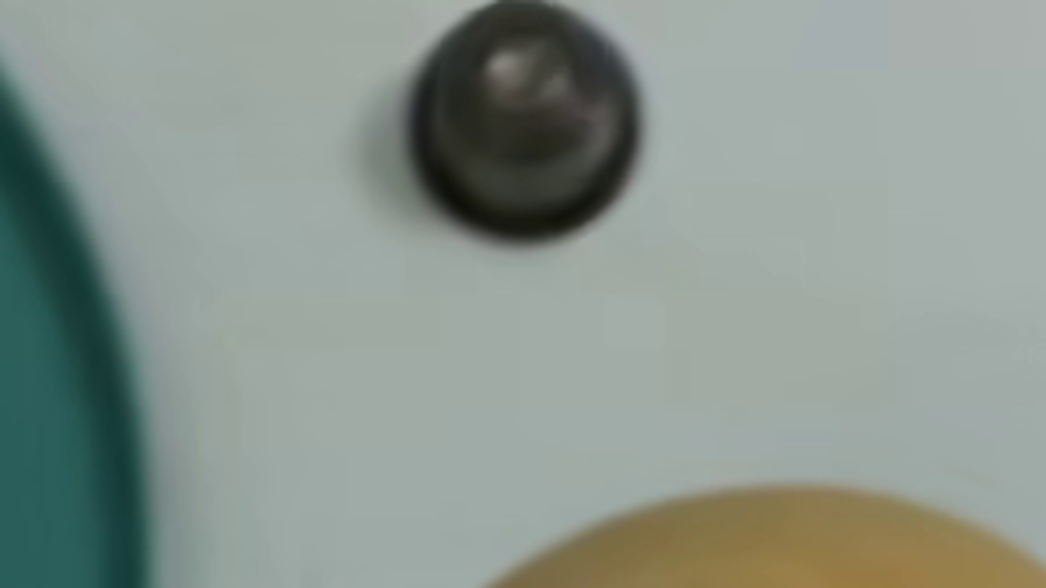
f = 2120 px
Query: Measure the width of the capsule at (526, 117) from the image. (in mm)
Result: I'd put it at 36 mm.
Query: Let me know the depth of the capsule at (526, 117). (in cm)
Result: 31.3 cm.
